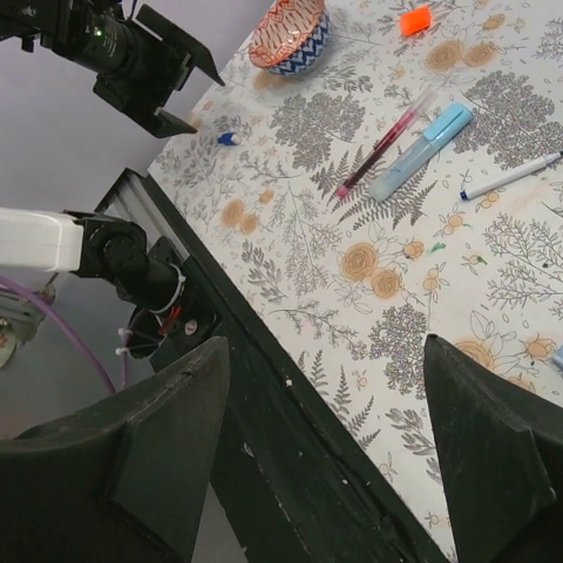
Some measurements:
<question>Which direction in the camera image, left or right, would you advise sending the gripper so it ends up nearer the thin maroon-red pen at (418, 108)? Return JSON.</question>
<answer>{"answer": "right"}</answer>
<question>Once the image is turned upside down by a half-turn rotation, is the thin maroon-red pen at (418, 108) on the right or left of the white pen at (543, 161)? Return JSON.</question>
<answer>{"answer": "right"}</answer>
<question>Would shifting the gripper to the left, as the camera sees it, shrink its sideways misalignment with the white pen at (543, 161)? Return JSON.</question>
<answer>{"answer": "no"}</answer>
